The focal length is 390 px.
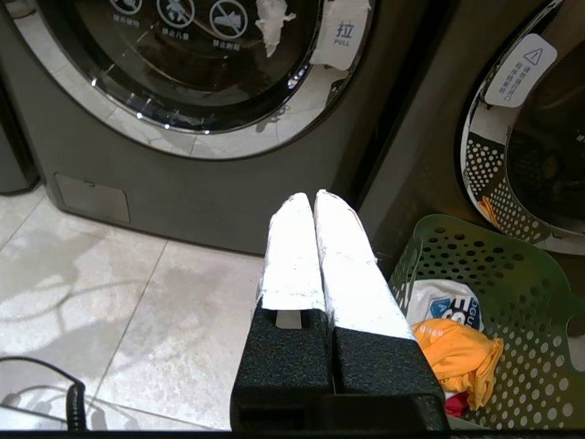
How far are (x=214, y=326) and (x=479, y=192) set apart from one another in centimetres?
58.5

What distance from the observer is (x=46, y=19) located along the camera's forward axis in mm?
579

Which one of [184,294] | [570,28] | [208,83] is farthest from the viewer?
[184,294]

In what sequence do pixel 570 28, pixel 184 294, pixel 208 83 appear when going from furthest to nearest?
pixel 184 294
pixel 208 83
pixel 570 28

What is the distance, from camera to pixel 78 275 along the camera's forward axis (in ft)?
2.81

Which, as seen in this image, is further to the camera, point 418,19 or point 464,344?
point 464,344

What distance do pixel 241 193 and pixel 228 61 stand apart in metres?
0.28

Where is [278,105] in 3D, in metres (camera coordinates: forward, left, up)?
(0.660, 0.024, 0.191)

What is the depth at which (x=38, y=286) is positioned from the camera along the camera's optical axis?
82.0cm

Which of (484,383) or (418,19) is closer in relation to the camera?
(418,19)

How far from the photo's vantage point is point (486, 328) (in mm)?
860

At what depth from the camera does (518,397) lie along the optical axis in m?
0.72

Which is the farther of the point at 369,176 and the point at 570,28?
the point at 369,176

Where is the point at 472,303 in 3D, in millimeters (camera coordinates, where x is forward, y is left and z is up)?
(833, -374, -175)

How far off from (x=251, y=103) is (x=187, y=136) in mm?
134

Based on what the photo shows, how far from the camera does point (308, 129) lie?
688 millimetres

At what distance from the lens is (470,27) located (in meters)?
0.53

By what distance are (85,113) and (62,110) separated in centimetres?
4.5

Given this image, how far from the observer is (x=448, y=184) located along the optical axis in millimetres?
711

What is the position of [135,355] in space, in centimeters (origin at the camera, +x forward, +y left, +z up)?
(77.4, 31.3, -26.9)

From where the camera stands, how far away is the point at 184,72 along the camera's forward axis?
2.095 feet

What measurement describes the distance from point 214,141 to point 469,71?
42.7cm

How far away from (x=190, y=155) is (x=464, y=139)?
0.48 meters
